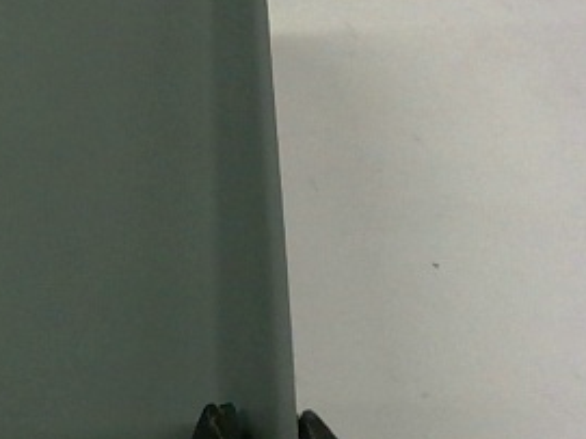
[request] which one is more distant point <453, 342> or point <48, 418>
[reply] Point <453, 342>
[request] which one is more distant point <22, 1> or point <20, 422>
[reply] Point <22, 1>
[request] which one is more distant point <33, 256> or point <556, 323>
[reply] Point <556, 323>
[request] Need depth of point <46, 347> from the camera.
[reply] Approximately 11 centimeters
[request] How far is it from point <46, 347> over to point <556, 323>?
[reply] Approximately 12 centimeters
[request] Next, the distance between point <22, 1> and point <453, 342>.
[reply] Approximately 11 centimeters
